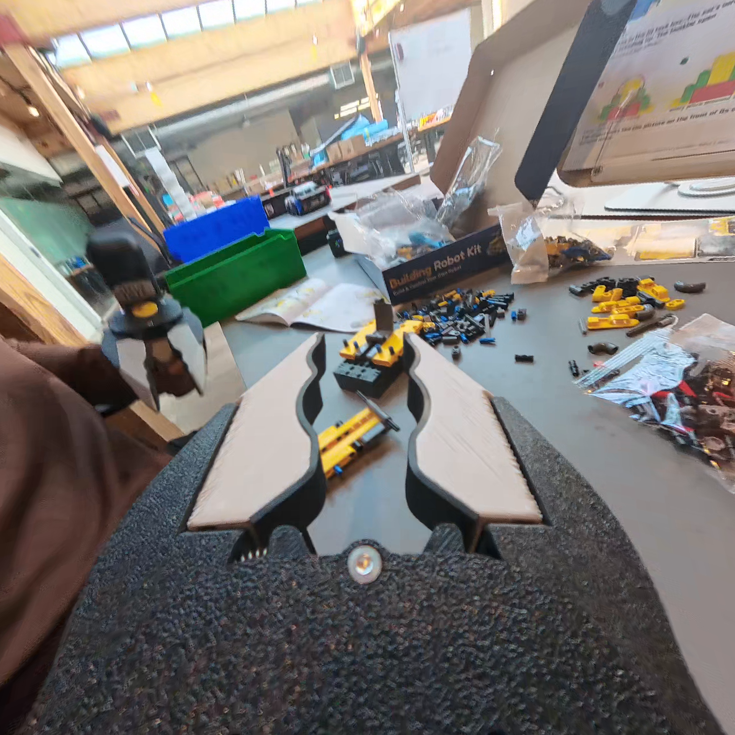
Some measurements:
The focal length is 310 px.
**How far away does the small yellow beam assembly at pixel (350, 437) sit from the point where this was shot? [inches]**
Looks like 10.5 in.

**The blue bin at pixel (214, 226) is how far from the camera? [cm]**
I'd estimate 87.0 cm.

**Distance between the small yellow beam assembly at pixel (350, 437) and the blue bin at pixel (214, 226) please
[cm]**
approx 86.4 cm

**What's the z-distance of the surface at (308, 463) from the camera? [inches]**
The surface at (308, 463) sits about 2.9 in away.

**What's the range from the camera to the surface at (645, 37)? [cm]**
Approximately 38.6 cm.

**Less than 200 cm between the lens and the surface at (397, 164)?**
nope

